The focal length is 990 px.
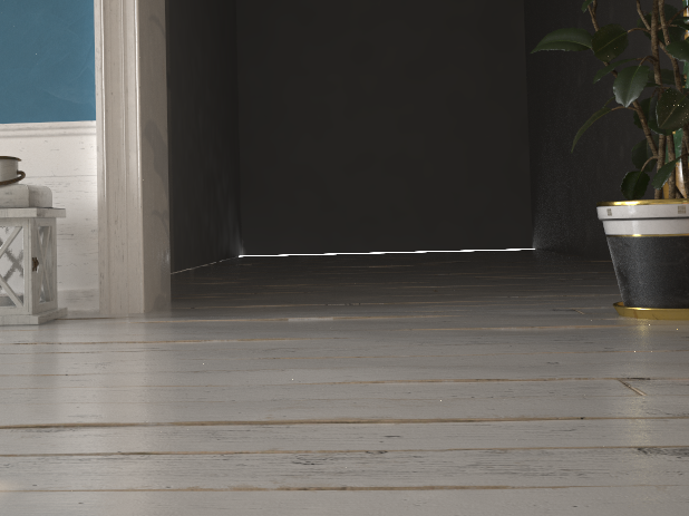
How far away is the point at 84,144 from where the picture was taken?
3020 millimetres

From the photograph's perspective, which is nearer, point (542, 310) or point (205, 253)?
point (542, 310)

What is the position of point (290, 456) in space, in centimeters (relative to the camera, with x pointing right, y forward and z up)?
(-6, 110, -22)

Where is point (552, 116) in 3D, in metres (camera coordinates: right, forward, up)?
(1.64, 7.80, 1.12)

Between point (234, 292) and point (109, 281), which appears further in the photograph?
point (234, 292)

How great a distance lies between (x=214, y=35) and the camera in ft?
24.8

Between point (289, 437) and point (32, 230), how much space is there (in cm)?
175

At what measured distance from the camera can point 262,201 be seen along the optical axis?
355 inches

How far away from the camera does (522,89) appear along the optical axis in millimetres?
8947

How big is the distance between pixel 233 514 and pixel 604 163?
565cm

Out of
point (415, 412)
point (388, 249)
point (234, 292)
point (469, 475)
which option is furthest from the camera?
point (388, 249)

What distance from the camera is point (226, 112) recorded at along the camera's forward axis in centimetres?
820

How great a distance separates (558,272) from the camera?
4.79m

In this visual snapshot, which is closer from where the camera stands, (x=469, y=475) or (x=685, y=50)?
(x=469, y=475)

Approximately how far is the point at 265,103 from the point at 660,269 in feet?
22.5

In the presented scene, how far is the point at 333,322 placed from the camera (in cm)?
260

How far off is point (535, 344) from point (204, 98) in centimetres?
536

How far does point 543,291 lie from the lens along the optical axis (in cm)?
356

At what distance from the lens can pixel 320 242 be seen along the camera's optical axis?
29.6ft

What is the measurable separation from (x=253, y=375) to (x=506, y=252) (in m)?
6.58

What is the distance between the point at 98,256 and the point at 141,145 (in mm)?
364

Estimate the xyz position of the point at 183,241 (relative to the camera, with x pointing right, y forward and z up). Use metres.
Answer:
(-1.00, 6.09, 0.10)

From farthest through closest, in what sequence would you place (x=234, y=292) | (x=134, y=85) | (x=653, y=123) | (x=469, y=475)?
(x=234, y=292) > (x=134, y=85) > (x=653, y=123) > (x=469, y=475)
